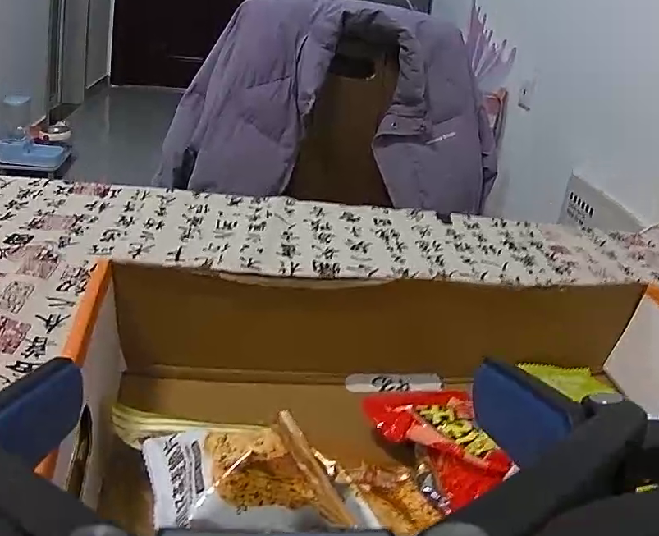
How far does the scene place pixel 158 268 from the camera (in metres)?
0.292

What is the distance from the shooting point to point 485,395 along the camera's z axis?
5.17 inches

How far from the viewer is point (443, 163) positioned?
110.8cm

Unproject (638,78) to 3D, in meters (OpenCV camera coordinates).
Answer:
(0.710, -0.411, 1.223)

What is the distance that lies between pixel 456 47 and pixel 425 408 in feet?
3.145

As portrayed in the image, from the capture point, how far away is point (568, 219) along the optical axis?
1.506 metres

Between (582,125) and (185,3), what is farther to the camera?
(185,3)

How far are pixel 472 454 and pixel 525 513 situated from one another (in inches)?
7.54

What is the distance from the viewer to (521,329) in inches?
13.68

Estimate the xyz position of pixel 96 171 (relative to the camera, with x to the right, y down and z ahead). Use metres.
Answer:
(-1.065, -0.435, 2.648)

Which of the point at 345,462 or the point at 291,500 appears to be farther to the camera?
the point at 345,462

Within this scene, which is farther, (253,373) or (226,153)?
(226,153)

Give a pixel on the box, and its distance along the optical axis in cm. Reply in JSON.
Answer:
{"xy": [367, 315], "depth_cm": 32.4}

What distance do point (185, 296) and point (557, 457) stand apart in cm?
24.4

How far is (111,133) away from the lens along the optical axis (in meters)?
3.198

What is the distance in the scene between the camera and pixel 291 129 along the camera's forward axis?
3.524 feet

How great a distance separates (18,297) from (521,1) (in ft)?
6.231

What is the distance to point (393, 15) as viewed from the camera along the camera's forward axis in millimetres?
1042
